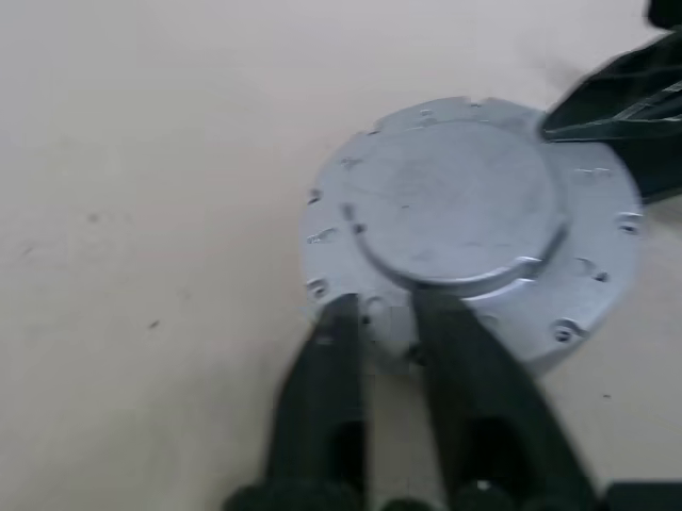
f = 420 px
- By how much does the camera's distance to point (620,359) exceed its distance to point (95,490)? Report lengths in cm. Number only.
= 3.2
- Compute the depth of point (528,190) in camera coordinates. Report lengths in cm. Number only.
= 10.6
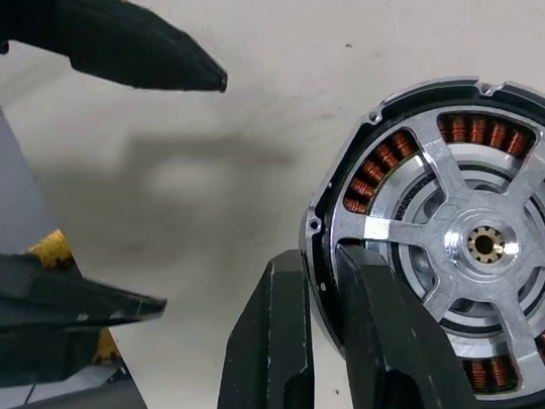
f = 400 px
- Compute the depth of point (207,127) in camera coordinates. Report lengths in cm. Number only.
= 18.5
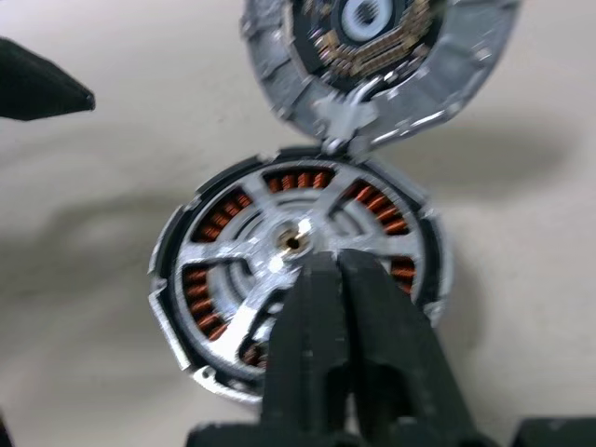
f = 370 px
- Compute the depth of point (400,196) in camera coordinates. Report lengths in cm. Number only.
= 11.5
